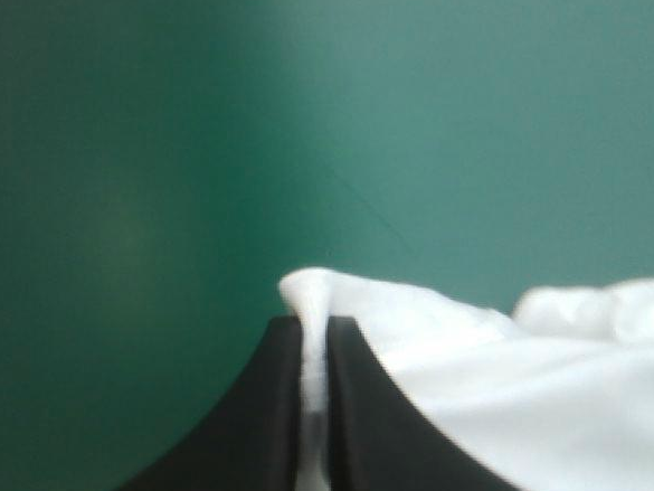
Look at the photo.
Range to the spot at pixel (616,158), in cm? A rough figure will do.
about 31 centimeters

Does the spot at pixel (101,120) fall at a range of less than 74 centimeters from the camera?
yes

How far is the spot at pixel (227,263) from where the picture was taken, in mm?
about 308 millimeters

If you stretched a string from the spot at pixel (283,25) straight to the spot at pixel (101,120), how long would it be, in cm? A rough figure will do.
about 14 centimeters

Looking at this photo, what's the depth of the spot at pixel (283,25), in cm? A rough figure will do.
about 38 centimeters

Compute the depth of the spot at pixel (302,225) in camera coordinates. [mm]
about 312 millimeters

